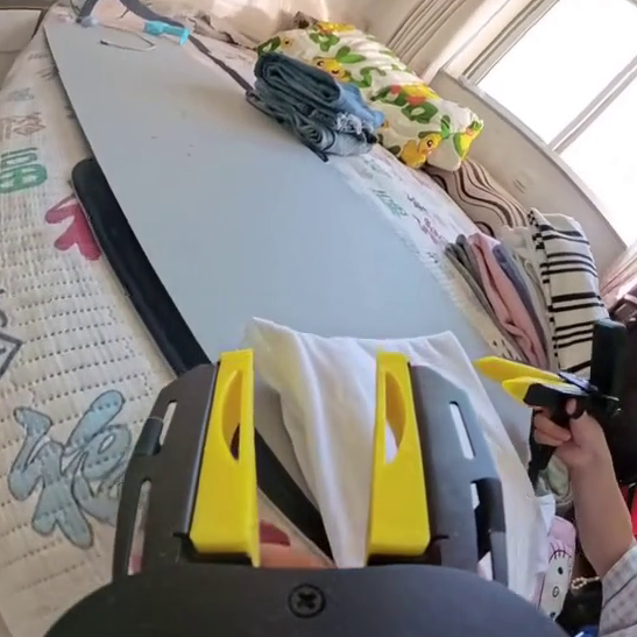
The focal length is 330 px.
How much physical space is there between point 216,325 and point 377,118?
897 mm

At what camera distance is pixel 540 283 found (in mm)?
722

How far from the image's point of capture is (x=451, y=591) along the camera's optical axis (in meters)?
0.042

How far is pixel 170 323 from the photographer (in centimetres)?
25.4

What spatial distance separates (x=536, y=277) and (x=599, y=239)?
1.581 m

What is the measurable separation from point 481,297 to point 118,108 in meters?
0.921

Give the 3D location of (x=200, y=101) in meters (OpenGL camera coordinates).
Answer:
(-0.267, 0.505, -0.636)

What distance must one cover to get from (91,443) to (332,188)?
638 mm

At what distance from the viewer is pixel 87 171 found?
30.9 cm

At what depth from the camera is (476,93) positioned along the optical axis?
195.5 centimetres

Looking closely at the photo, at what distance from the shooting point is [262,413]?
0.794 feet

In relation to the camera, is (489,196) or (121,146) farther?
(489,196)

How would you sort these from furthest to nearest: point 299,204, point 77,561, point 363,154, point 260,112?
point 363,154 → point 260,112 → point 299,204 → point 77,561

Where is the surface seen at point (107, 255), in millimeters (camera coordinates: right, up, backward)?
(-195, 61, -264)

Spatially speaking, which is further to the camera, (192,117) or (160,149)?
(192,117)

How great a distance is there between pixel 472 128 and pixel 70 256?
6.823ft

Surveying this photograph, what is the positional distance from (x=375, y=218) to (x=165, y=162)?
1.440ft

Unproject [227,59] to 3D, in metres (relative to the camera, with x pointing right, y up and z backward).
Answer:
(-0.404, 1.185, -1.193)

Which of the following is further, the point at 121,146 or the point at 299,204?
the point at 299,204

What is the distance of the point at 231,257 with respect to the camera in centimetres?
34.2

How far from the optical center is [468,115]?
1.567m

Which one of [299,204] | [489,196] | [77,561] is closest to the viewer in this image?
[77,561]

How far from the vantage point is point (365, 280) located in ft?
1.536
